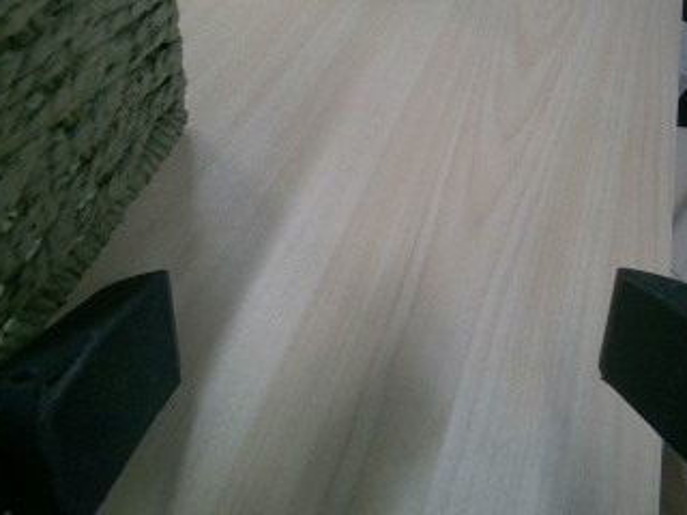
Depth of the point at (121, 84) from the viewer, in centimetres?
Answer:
Roughly 9.6 cm from the viewpoint.
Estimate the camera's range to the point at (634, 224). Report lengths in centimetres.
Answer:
Its depth is about 16.7 cm.
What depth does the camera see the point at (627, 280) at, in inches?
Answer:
It's 3.3 in away.
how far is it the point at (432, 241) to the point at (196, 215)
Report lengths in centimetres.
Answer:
Estimated: 7.0 cm.
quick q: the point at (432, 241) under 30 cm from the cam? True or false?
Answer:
true
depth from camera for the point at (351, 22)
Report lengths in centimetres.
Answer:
17.5 cm from the camera.
